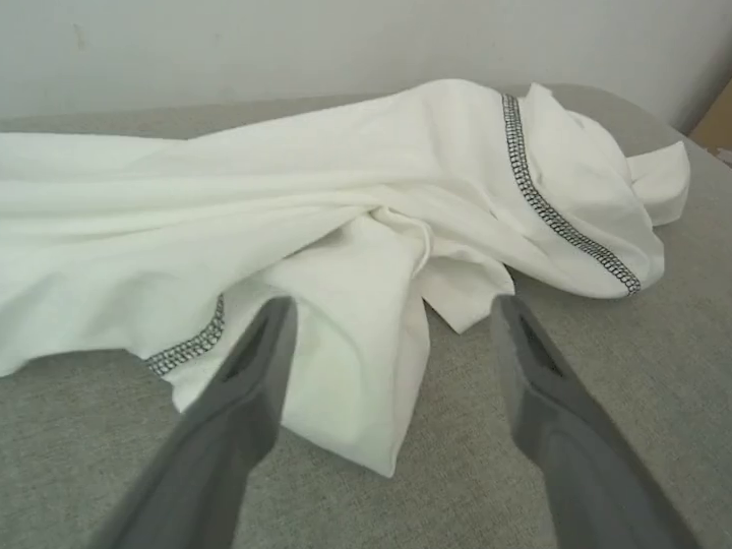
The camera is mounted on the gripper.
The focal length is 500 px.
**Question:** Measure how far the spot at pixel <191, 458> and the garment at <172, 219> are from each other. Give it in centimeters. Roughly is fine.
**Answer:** ~14 cm.

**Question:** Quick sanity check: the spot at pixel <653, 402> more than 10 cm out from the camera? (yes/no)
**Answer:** Yes.

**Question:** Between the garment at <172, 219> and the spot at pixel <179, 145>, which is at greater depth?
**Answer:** The spot at pixel <179, 145>.

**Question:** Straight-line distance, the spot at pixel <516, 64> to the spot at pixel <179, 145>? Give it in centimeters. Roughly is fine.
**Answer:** ~48 cm.

